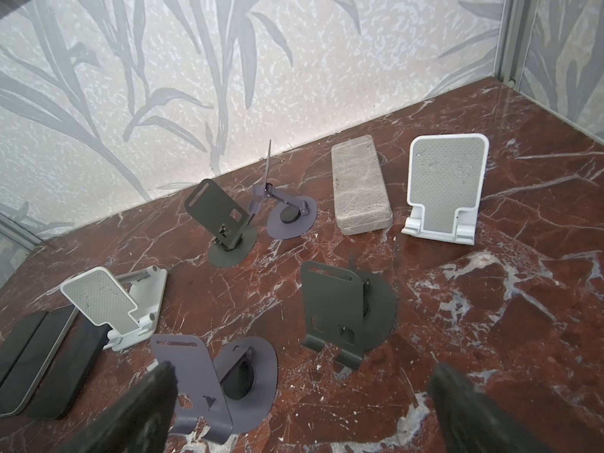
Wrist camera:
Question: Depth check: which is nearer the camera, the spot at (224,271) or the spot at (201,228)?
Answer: the spot at (224,271)

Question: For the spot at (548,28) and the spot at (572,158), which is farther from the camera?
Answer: the spot at (548,28)

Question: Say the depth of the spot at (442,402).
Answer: around 8.6 centimetres

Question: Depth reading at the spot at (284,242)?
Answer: around 36.6 centimetres

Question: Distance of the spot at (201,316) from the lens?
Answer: around 33.1 centimetres

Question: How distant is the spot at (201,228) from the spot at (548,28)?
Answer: around 62.7 centimetres

